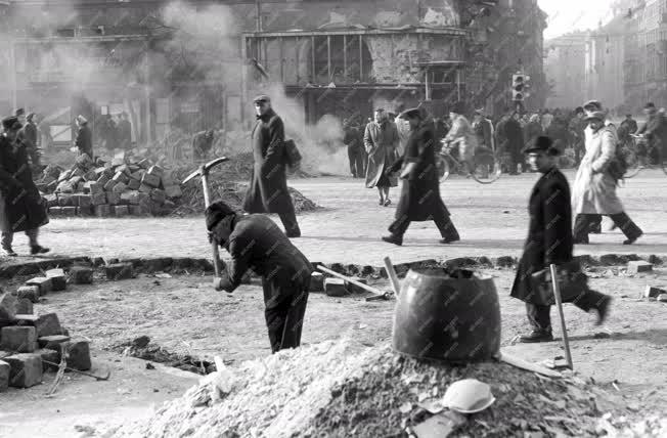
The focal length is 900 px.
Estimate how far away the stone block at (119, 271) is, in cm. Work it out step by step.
Opposite edges: (104, 273), (134, 269)
Actual size: about 34.0 cm
Size in pixels = sqrt((134 - 104)^2 + (273 - 269)^2) = 30 px
Depth = focal length * actual size / size in pixels = 900 * 34.0 / 30 = 1020.0 cm
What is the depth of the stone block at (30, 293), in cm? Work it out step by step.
Opposite edges: (17, 293), (40, 293)
Actual size: about 23.5 cm
Size in pixels = 40 - 17 = 23 px
Depth = focal length * actual size / size in pixels = 900 * 23.5 / 23 = 919.6 cm
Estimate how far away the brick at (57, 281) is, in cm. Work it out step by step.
Opposite edges: (56, 268), (56, 291)
Actual size: about 24.8 cm
Size in pixels = 291 - 268 = 23 px
Depth = focal length * actual size / size in pixels = 900 * 24.8 / 23 = 970.4 cm
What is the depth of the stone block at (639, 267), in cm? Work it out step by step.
Opposite edges: (626, 268), (652, 266)
Actual size: about 28.2 cm
Size in pixels = sqrt((652 - 626)^2 + (268 - 266)^2) = 26 px
Depth = focal length * actual size / size in pixels = 900 * 28.2 / 26 = 976.2 cm
